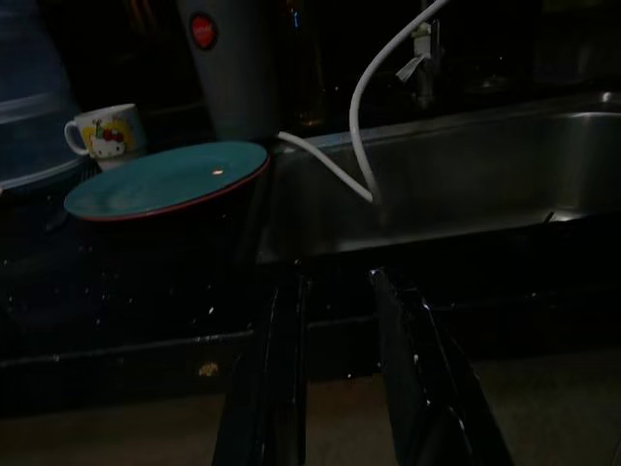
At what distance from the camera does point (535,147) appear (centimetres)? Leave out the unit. 63.3
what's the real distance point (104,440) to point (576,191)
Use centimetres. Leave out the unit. 70.8
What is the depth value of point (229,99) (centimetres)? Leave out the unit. 58.6
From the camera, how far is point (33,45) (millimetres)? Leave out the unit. 563
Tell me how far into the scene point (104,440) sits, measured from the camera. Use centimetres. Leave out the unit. 29.3
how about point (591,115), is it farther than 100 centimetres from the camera Nope.
